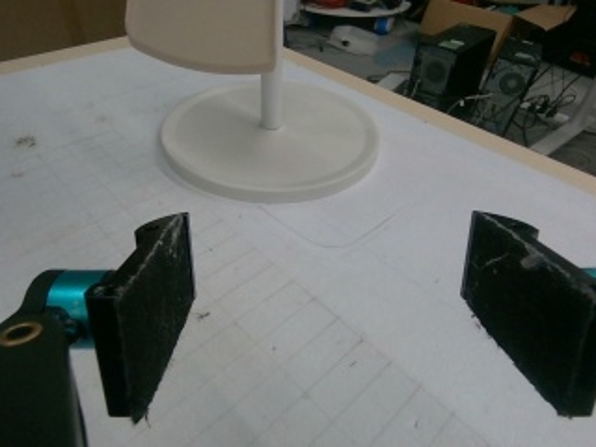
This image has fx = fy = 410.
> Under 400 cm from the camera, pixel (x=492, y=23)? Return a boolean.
true
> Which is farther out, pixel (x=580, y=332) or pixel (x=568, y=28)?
Pixel (x=568, y=28) lies farther out.
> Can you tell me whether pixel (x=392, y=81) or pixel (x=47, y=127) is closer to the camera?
That would be pixel (x=47, y=127).
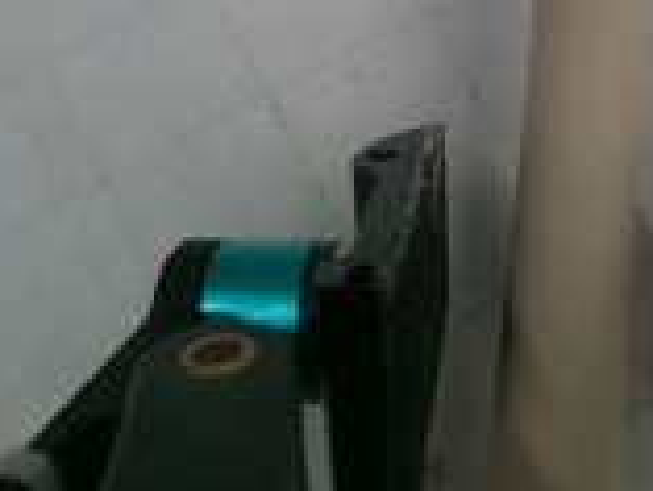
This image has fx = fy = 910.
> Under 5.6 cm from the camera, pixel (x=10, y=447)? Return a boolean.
false
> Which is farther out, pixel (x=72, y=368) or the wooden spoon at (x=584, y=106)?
Pixel (x=72, y=368) lies farther out.
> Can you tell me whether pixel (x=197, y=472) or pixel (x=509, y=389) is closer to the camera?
That would be pixel (x=197, y=472).
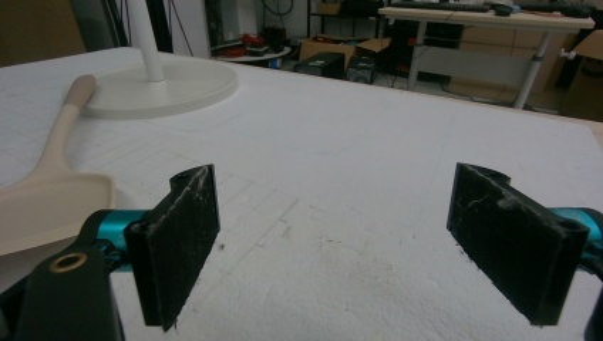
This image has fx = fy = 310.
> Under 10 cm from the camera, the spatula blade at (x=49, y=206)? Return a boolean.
false
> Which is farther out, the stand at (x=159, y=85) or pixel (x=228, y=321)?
The stand at (x=159, y=85) lies farther out.
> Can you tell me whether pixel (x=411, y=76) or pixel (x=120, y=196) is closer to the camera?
That would be pixel (x=120, y=196).
